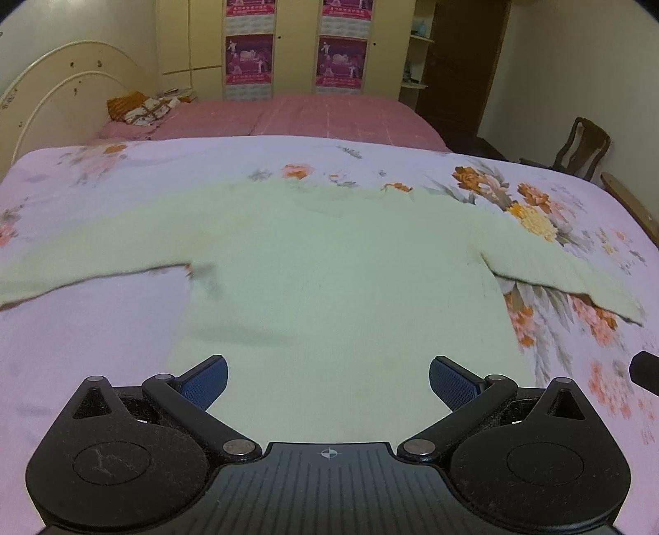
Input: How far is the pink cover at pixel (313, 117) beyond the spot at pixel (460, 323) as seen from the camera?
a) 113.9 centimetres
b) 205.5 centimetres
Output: a
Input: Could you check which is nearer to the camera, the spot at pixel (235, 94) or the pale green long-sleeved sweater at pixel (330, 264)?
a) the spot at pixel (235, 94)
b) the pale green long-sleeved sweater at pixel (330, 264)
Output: b
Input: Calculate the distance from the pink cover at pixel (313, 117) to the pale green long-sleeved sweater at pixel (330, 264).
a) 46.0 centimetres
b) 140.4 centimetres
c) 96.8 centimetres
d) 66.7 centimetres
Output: b
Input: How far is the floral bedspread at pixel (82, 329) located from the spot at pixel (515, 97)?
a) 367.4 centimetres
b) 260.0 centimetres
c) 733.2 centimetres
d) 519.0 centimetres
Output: a
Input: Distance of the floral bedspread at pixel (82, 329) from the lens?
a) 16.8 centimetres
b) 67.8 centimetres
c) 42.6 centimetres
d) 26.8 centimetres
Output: d
